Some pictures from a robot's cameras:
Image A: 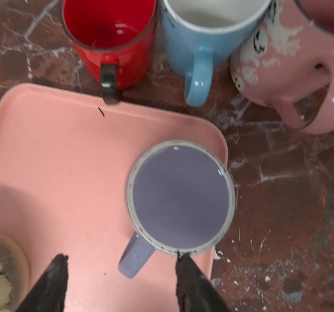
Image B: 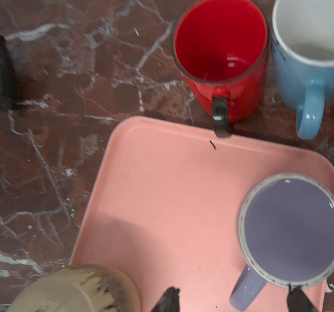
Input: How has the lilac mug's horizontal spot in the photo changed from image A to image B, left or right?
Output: right
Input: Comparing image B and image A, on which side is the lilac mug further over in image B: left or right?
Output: right
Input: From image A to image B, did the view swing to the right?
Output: no
